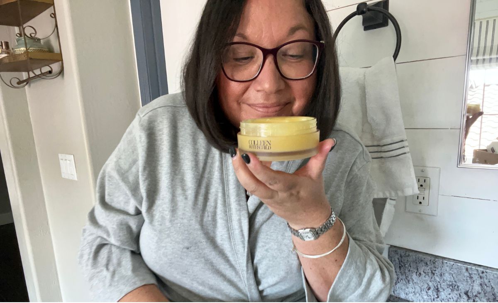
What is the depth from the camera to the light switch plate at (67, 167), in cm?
121.3
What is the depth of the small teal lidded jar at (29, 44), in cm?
107.0
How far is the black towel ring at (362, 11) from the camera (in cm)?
75.9
